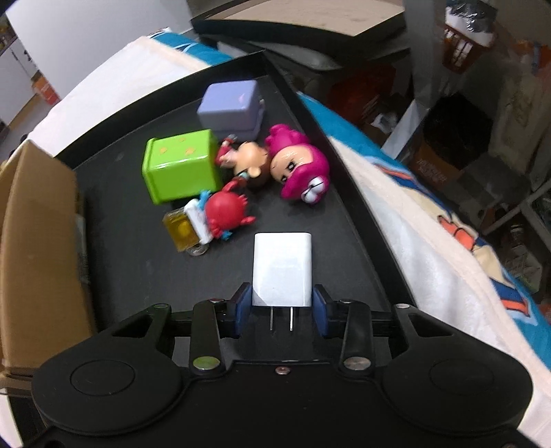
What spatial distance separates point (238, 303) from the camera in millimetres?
104

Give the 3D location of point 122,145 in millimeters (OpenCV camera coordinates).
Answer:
(-172, -88, 225)

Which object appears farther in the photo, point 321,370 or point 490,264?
point 490,264

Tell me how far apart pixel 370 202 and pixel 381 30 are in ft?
0.88

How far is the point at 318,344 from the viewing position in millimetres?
145

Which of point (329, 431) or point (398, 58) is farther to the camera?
point (398, 58)

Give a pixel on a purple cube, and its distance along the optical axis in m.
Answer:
(229,103), 0.170 m

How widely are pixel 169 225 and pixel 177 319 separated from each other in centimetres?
8.8

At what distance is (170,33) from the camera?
33.7cm

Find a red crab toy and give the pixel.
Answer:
(226, 210)

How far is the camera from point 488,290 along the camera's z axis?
137 mm

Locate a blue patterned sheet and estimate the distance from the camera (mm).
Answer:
(448, 214), 169 mm

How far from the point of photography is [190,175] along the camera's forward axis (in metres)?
0.16

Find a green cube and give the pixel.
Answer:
(181, 169)

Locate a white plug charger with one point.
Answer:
(282, 269)

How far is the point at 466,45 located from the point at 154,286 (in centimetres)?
44.8

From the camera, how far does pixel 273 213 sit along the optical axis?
17.9 centimetres

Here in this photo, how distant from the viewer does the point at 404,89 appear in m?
0.54

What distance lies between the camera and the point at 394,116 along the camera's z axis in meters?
0.58

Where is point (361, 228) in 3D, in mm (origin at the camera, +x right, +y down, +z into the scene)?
(51, 1, 161)

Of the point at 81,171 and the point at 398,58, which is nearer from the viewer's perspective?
the point at 81,171

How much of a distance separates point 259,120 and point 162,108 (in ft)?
0.38
